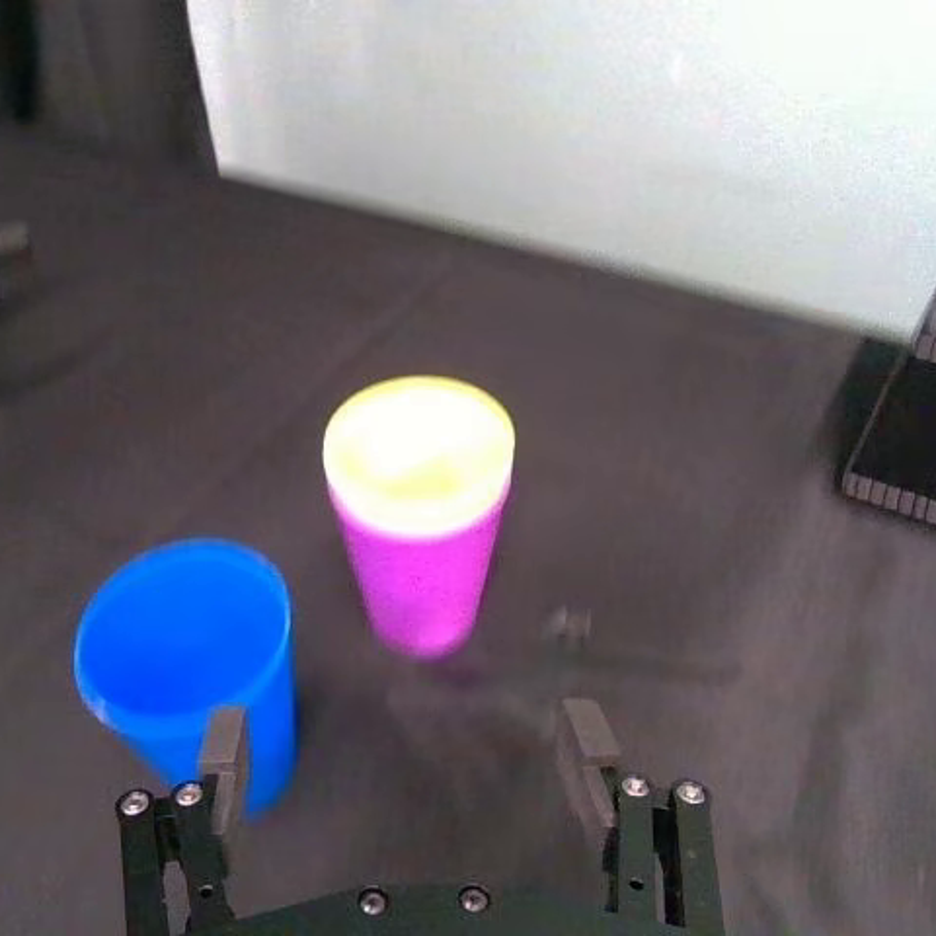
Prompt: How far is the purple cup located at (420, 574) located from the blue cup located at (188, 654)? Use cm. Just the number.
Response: 9

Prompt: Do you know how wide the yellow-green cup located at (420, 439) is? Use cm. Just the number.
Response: 6

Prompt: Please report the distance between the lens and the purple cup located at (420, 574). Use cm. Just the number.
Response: 26

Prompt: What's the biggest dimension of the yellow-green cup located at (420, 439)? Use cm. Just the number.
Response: 10

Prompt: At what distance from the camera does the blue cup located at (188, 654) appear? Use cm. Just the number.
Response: 27

